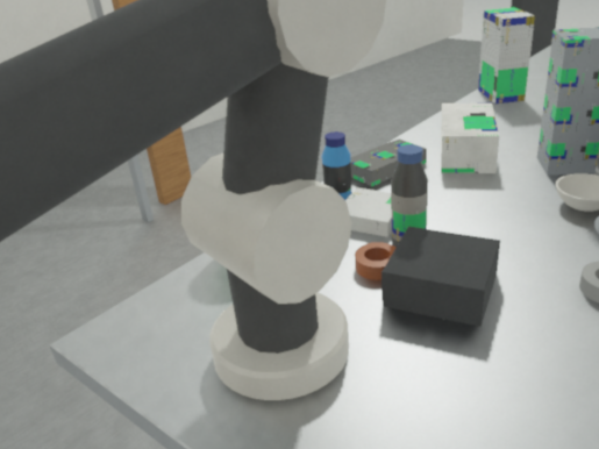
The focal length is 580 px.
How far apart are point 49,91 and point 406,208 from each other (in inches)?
18.85

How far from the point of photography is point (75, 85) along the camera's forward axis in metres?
0.32

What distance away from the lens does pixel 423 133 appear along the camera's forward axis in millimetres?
1092

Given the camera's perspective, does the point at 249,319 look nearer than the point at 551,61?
Yes

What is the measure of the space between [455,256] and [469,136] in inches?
12.65

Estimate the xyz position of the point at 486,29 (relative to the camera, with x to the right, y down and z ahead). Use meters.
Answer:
(0.387, -0.402, 1.195)

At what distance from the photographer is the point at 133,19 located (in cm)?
35.3

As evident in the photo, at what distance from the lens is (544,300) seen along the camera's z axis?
2.080 ft

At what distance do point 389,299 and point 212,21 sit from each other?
375mm

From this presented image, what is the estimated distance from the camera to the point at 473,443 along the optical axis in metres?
0.48

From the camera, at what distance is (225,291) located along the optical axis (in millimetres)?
703

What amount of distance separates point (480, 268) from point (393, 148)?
15.63 inches

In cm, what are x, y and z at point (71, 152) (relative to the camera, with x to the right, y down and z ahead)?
(-12.3, -3.8, 31.9)

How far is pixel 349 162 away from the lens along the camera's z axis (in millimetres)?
856

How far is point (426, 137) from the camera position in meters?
1.07
